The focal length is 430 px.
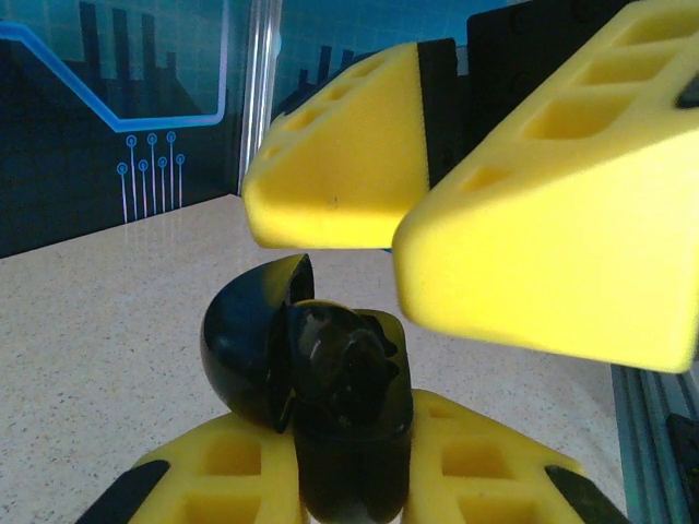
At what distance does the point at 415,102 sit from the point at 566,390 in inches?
18.44

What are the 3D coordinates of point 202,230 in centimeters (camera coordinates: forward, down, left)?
(68.3, -4.9, 23.6)

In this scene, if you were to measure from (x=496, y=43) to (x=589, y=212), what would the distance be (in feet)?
0.274

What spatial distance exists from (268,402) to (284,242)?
0.042 metres

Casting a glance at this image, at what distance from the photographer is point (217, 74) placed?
2.386 feet

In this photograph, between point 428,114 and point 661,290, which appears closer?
point 661,290

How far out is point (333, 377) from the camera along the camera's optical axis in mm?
65

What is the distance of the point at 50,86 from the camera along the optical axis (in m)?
0.505

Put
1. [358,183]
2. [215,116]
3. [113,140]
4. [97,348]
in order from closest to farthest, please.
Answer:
1. [358,183]
2. [97,348]
3. [113,140]
4. [215,116]

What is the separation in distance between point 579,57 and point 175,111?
719 mm

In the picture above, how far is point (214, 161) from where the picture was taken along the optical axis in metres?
0.789

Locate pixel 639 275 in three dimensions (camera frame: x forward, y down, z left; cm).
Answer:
(4.8, 0.2, -3.3)

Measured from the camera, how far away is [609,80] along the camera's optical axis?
6.1cm

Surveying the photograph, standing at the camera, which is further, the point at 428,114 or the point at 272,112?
the point at 272,112

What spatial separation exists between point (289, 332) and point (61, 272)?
0.559 meters

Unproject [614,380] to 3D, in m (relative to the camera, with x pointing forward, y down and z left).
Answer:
(0.527, 0.149, -0.332)

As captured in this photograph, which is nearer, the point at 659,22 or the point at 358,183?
the point at 659,22

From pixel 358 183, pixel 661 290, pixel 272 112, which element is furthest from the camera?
pixel 272 112

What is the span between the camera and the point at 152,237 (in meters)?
0.634

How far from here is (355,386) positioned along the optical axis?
0.224 ft

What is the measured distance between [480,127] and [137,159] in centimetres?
64.1

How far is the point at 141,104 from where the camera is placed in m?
0.618

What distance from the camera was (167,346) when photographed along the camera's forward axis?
16.92 inches
